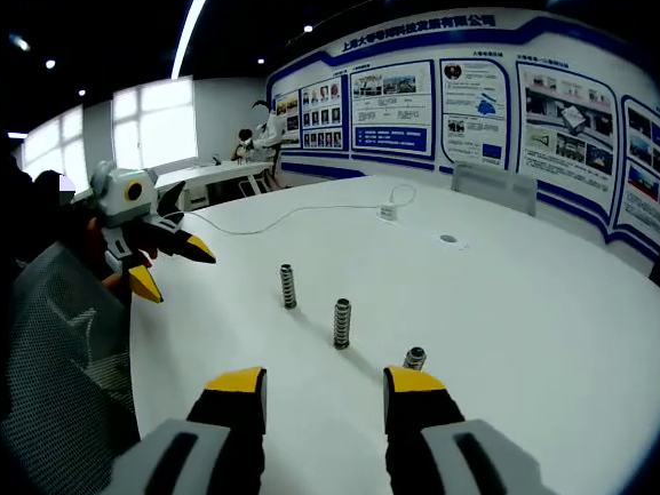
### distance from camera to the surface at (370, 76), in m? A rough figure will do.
2.30 metres

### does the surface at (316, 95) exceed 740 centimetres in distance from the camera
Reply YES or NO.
NO

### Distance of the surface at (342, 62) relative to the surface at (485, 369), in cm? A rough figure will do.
349 centimetres

